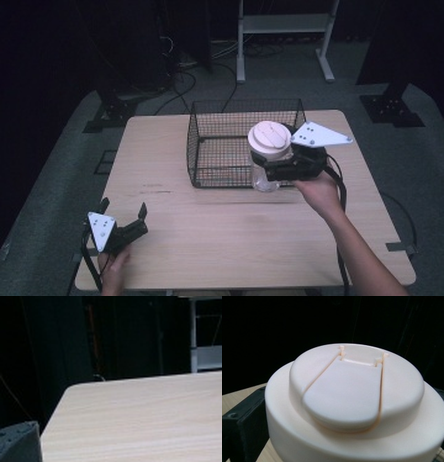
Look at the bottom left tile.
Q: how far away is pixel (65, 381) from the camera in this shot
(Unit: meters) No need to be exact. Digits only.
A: 1.62
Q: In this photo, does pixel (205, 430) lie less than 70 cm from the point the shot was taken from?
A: Yes
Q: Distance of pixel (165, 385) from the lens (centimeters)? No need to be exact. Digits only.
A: 48
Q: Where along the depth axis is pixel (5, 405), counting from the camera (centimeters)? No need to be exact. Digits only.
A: 152
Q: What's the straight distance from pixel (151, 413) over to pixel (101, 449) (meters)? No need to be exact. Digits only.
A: 0.10
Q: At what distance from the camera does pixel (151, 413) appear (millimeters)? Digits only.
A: 389
